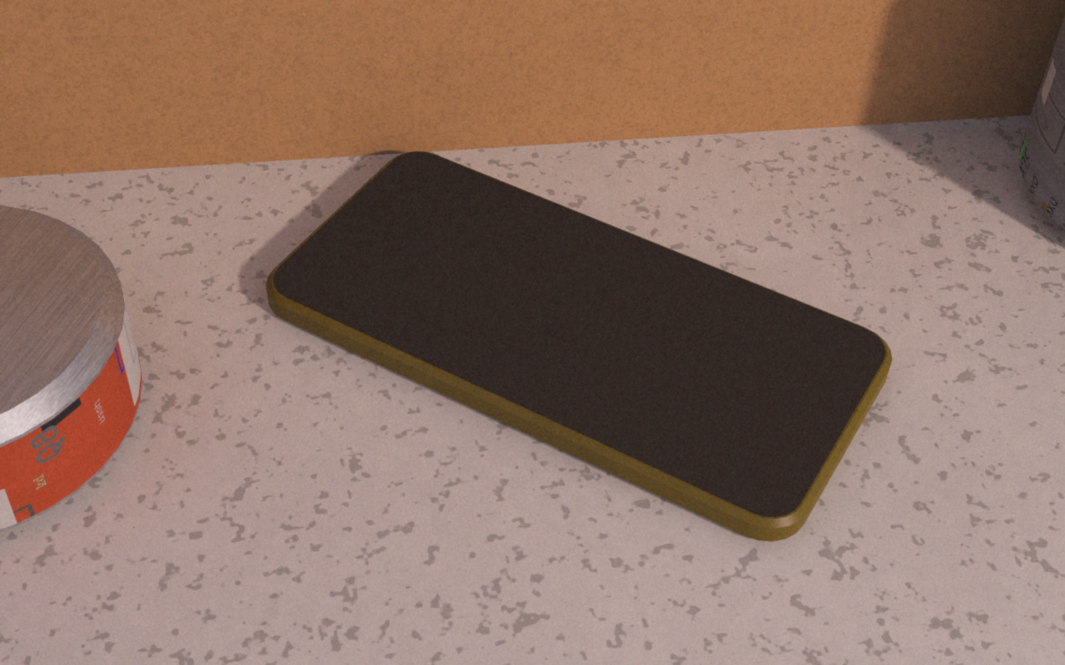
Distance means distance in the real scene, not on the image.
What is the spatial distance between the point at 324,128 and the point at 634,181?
9.1 centimetres

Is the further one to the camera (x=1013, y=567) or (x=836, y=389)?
(x=836, y=389)

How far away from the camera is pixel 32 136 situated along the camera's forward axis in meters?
0.406

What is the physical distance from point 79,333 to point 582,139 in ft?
0.561

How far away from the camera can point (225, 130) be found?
0.414 metres

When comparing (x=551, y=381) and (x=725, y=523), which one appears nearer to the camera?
(x=725, y=523)

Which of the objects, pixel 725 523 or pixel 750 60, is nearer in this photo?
pixel 725 523

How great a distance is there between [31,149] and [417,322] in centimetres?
13.0

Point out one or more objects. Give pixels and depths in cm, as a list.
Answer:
- phone (590, 340): 36.5 cm

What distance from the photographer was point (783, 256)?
0.402 m

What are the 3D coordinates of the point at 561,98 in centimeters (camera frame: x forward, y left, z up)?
(42.2, -0.8, 6.9)

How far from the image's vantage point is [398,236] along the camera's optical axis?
1.280 ft

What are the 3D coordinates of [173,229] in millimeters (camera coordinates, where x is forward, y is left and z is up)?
(402, 100, 29)

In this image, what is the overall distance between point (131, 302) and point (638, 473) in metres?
0.144

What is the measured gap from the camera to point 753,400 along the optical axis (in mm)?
352

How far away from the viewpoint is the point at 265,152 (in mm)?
421

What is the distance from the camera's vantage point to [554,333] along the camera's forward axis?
1.201 ft

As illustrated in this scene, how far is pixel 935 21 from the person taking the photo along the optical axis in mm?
420
